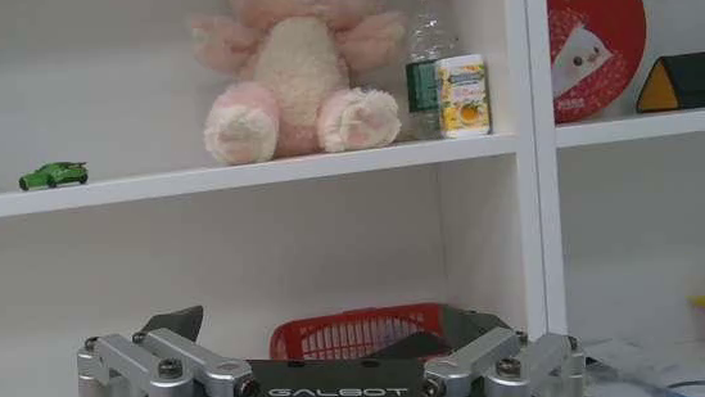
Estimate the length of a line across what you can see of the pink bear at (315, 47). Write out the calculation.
Real size ≈ 22.8 cm
Endpoints: (201, 62), (403, 37)
Apparent size = √((403 − 201)² + (62 − 37)²) = 204 px
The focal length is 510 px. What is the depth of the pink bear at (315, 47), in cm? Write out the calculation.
Distance from the camera = focal length × real size / apparent size = 510 × 22.8 / 204 = 57.0 cm
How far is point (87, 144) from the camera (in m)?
0.678
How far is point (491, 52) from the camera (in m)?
0.488
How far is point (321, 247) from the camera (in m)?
0.706
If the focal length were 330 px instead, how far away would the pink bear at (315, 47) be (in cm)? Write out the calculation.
Distance from the camera = focal length × real size / apparent size = 330 × 22.8 / 204 = 36.9 cm
